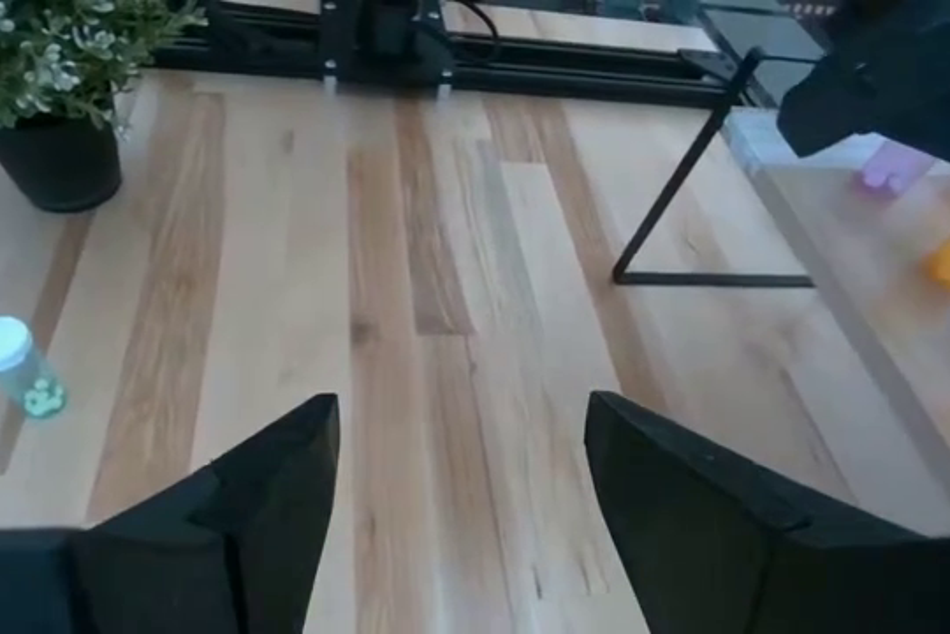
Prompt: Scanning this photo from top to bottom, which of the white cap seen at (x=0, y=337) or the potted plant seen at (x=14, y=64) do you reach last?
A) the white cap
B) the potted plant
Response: A

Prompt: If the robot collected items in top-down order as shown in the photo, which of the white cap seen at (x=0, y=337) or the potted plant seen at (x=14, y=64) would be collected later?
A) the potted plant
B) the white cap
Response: B

